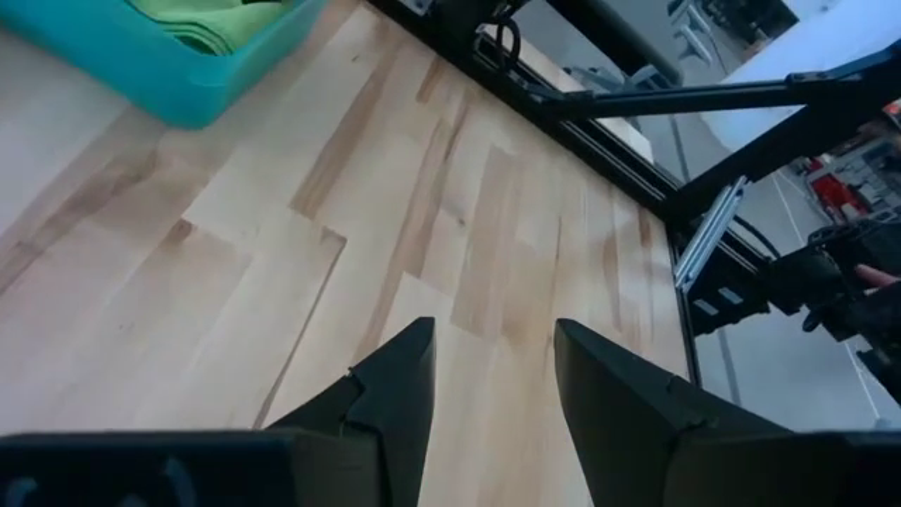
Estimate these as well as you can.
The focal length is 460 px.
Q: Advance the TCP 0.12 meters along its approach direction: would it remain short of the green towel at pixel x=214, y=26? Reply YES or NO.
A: YES
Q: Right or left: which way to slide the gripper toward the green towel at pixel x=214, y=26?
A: left
